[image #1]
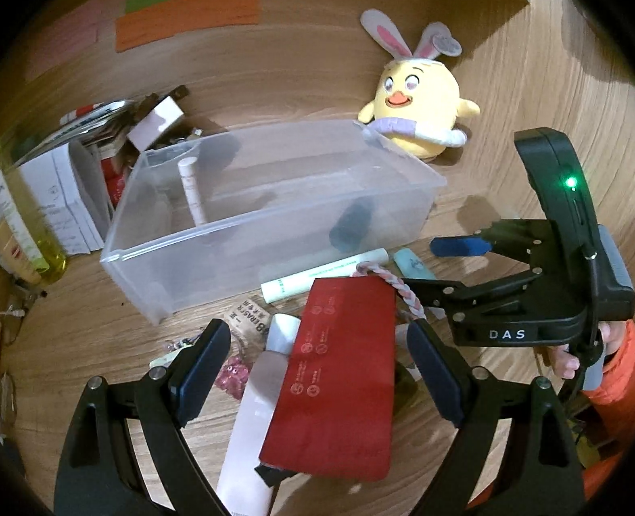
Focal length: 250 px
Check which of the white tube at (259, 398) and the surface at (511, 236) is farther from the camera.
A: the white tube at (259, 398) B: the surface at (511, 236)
B: the surface at (511, 236)
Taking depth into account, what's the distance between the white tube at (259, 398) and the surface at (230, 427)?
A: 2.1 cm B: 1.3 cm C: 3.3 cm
C: 3.3 cm
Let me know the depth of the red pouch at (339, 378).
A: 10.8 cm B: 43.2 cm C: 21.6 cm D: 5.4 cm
A: 10.8 cm
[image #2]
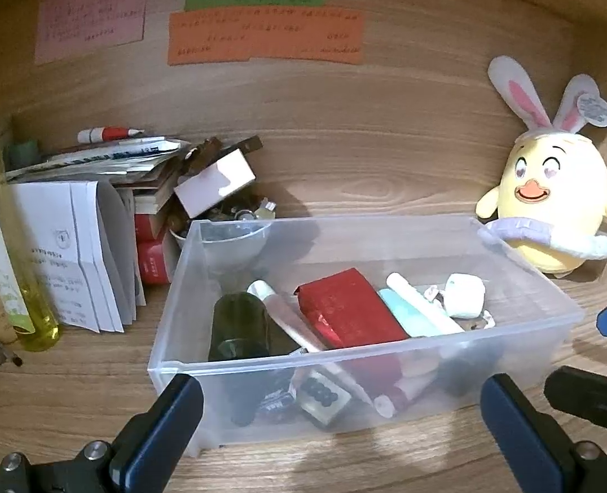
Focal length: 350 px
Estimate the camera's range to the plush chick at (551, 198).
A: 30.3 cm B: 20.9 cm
A: 30.3 cm
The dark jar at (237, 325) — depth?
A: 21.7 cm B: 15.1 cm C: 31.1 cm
A: 21.7 cm
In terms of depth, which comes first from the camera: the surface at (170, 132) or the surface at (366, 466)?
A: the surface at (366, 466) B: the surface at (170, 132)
A: the surface at (366, 466)
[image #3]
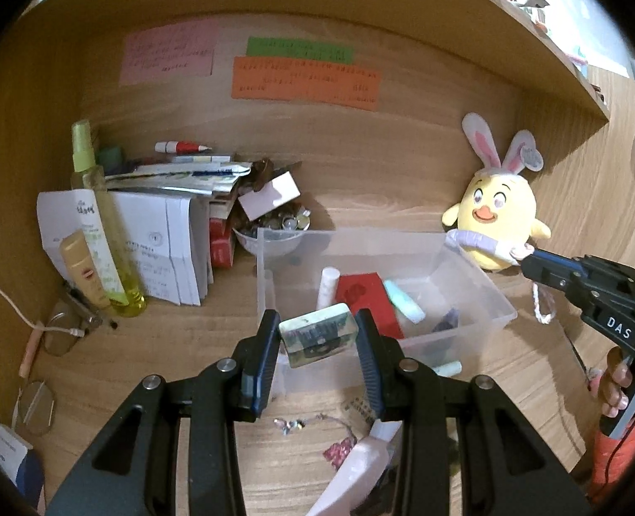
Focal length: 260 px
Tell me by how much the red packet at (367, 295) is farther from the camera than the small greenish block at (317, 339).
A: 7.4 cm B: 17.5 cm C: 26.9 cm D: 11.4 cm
B: 17.5 cm
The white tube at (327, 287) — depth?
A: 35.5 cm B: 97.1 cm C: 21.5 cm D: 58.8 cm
C: 21.5 cm
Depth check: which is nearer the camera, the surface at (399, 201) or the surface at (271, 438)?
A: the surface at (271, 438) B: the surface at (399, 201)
A: the surface at (271, 438)
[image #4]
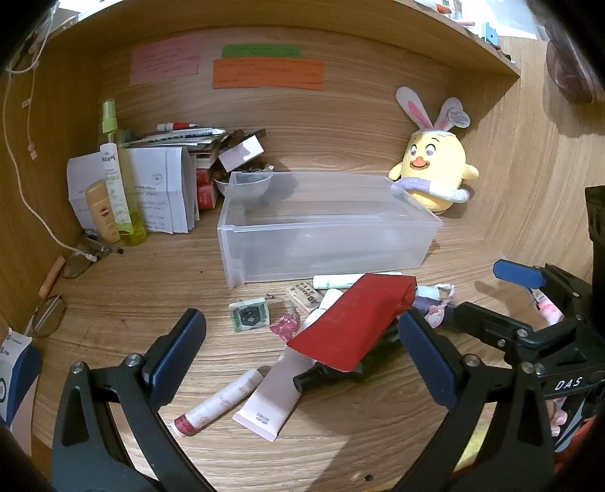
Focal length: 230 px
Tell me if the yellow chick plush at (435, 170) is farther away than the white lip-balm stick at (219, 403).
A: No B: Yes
B: Yes
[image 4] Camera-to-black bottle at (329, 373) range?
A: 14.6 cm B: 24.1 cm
A: 14.6 cm
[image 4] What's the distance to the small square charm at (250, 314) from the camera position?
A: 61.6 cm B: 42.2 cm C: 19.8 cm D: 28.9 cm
C: 19.8 cm
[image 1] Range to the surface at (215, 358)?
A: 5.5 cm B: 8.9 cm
B: 8.9 cm
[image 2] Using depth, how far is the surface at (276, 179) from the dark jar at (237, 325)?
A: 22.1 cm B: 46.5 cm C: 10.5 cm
A: 22.1 cm
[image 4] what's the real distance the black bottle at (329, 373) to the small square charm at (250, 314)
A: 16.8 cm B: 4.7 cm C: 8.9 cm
C: 8.9 cm
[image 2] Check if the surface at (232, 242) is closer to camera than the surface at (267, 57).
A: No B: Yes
B: Yes
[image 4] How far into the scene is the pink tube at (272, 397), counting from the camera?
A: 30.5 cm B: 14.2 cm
B: 14.2 cm
